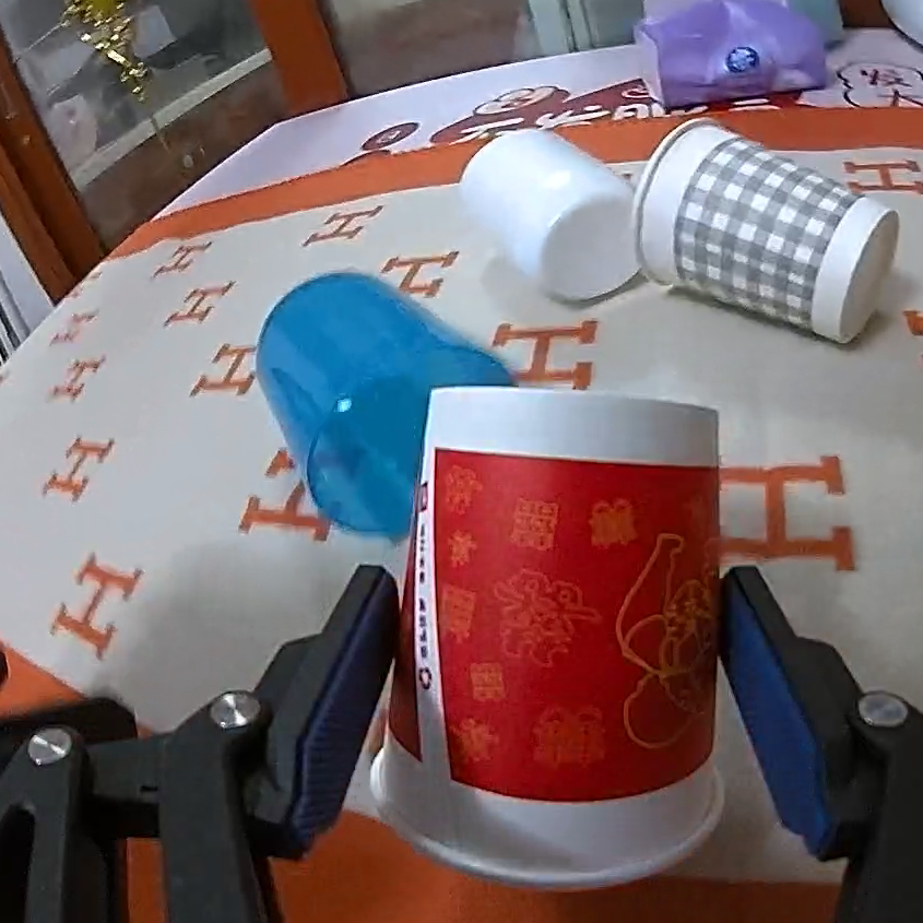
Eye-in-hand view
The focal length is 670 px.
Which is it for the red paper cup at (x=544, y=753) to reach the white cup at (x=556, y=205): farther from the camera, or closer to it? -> farther
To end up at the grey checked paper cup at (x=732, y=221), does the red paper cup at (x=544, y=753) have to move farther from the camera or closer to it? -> farther
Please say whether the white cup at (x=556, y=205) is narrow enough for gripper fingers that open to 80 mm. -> yes
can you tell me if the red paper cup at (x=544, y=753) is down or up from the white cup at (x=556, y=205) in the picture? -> down
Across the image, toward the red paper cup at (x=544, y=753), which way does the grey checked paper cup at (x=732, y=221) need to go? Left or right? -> left
